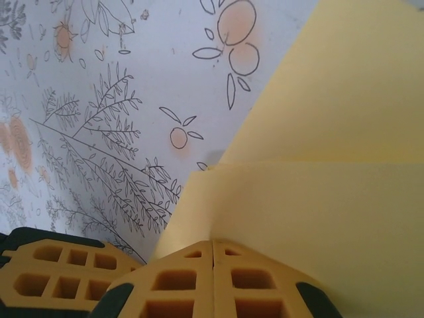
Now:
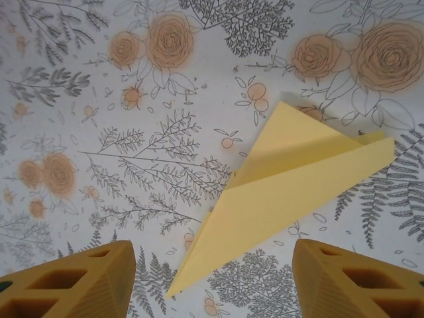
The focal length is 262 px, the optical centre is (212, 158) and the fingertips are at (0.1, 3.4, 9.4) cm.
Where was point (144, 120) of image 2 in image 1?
[77, 80]
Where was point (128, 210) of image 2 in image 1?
[74, 209]
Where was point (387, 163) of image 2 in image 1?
out of view
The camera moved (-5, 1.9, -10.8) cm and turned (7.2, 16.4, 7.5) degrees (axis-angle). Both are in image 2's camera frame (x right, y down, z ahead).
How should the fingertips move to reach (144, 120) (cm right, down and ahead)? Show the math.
Match in image 1: (77, 80)
Lens distortion: small
Without the rotation = (77, 80) rotated by (-7.2, -16.4, -7.5) degrees = (-41, 128)
Parallax in x = -41 - 144 = -185 px
Pixels from centre = -41 - 212 = -253 px
Depth = (focal length * move right - pixels from centre * move ahead) / parallax = (262 * (-5) - (-253) * (-10.8)) / (-185) = (-1310 - 2732.4) / (-185) = -4042.4 / (-185) = 21.9 cm
Right of the camera = (x - centre x) * depth / focal length = (144 - 212) * 21.9 / 262 = -5.7 cm
Down from the camera = (y - centre y) * depth / focal length = (120 - 158) * 21.9 / 262 = -3.2 cm
From the fingertips = (right, down, depth) - fingertips = (-5.7, -3.2, 21.9) - (0.1, 3.4, 9.4) = (-5.8, -6.6, 12.5) cm
Between the fingers? no
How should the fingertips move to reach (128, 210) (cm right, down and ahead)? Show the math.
Match in image 1: (74, 209)
Lens distortion: small
Without the rotation = (74, 209) rotated by (-7.2, -16.4, -7.5) degrees = (-39, 290)
Parallax in x = -39 - 128 = -167 px
Pixels from centre = -39 - 212 = -251 px
Depth = (focal length * move right - pixels from centre * move ahead) / parallax = (262 * (-5) - (-251) * (-10.8)) / (-167) = (-1310 - 2710.8) / (-167) = -4020.8 / (-167) = 24.1 cm
Right of the camera = (x - centre x) * depth / focal length = (128 - 212) * 24.1 / 262 = -7.7 cm
Down from the camera = (y - centre y) * depth / focal length = (210 - 158) * 24.1 / 262 = 4.8 cm
From the fingertips = (right, down, depth) - fingertips = (-7.7, 4.8, 24.1) - (0.1, 3.4, 9.4) = (-7.8, 1.4, 14.7) cm
Between the fingers? no
